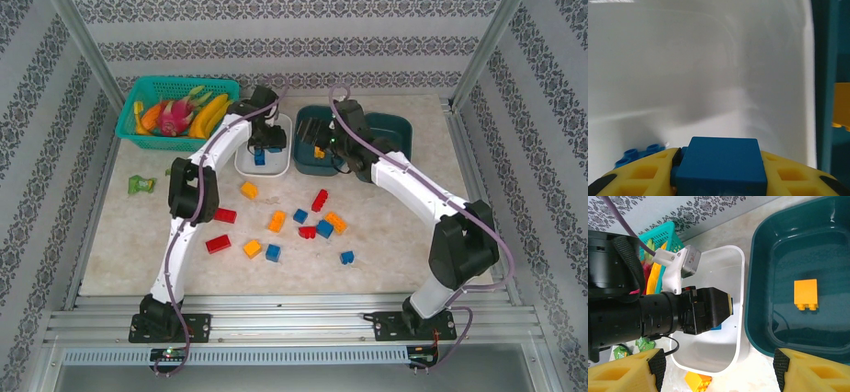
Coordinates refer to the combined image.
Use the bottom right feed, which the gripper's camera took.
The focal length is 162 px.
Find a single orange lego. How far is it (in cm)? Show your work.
Pixel: (806, 293)
Edge pixels: (806, 279), (806, 308)
Size in the image = 308 − 279 = 29 px
True size ≈ 4.7 cm
Depth = focal length × true size / size in the image = 162 × 4.7 / 29 = 26.3 cm
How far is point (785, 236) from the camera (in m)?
0.319
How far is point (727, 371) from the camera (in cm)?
24.7
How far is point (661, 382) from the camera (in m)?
0.089
